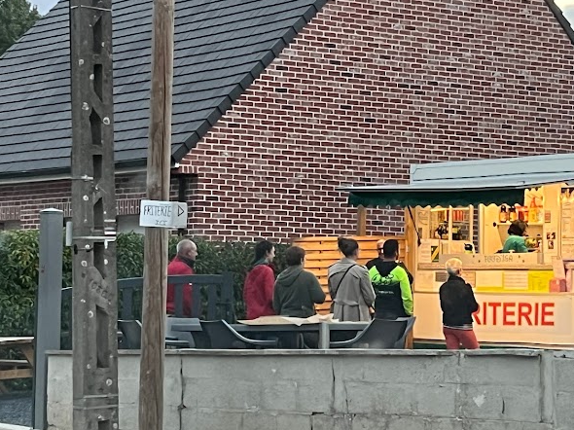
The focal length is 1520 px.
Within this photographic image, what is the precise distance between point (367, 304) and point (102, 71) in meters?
4.79

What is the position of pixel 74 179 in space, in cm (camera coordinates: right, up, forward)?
(-176, 29, 1260)

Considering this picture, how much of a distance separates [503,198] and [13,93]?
39.4ft

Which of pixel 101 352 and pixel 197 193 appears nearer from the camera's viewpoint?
pixel 101 352

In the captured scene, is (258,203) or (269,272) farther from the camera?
(258,203)

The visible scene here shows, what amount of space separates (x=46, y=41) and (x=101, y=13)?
58.0 ft

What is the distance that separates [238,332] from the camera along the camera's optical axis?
47.3ft

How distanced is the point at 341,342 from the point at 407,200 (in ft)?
20.6

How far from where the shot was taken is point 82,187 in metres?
12.6

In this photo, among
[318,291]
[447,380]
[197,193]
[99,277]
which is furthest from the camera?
[197,193]

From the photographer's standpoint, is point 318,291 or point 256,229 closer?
point 318,291

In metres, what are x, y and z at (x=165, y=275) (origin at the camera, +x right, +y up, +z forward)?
(-0.96, -0.48, 12.03)

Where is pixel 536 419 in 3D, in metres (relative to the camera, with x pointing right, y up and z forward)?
(1.65, -1.36, 10.03)

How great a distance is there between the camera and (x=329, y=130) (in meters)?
23.2

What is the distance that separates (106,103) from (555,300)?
831cm

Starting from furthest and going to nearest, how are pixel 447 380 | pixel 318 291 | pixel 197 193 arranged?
pixel 197 193 → pixel 318 291 → pixel 447 380

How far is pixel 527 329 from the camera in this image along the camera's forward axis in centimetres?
1927

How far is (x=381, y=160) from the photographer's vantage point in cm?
2380

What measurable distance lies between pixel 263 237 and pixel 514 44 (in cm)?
627

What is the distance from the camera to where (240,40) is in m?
23.5

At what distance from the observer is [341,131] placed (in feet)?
76.7

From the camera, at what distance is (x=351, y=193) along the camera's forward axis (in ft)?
69.4

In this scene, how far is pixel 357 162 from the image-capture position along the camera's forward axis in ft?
77.0
